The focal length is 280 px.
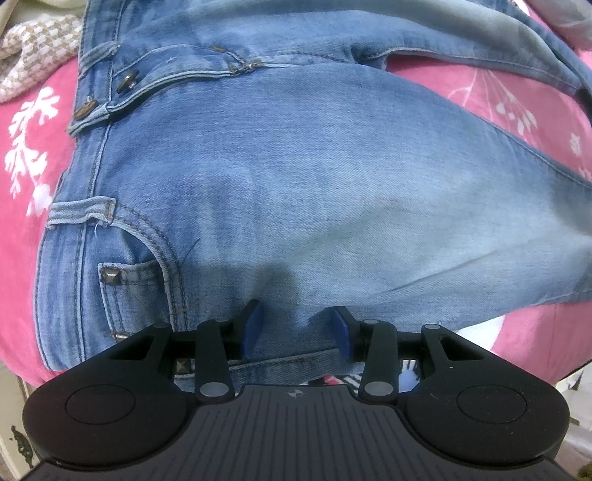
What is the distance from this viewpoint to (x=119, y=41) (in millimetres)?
139

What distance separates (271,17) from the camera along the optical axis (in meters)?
0.149

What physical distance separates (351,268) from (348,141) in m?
0.070

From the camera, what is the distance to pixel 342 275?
0.143m

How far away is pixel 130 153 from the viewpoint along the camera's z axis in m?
0.134

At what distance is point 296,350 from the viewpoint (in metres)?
0.138

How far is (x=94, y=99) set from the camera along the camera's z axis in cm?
13.4

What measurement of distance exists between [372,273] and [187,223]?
0.328 ft

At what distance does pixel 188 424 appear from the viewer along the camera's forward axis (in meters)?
0.048

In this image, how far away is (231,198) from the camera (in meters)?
0.135

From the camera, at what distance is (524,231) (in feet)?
0.524

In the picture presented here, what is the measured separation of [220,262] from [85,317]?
0.297ft

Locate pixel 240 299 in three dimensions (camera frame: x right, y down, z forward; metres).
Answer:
(-0.028, 0.030, 0.137)

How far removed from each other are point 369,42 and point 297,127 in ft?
0.299

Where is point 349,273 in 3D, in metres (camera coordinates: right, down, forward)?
(0.028, 0.017, 0.144)

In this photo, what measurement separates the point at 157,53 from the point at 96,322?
0.177 m

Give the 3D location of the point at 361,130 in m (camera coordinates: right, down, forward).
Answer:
(0.037, -0.063, 0.148)

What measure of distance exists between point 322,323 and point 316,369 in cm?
2.5

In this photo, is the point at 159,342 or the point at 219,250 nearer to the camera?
the point at 159,342

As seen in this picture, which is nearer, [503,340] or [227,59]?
[227,59]

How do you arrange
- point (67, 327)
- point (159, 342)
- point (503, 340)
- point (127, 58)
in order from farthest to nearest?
1. point (503, 340)
2. point (127, 58)
3. point (67, 327)
4. point (159, 342)

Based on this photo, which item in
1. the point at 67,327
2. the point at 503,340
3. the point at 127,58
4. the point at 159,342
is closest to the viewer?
the point at 159,342
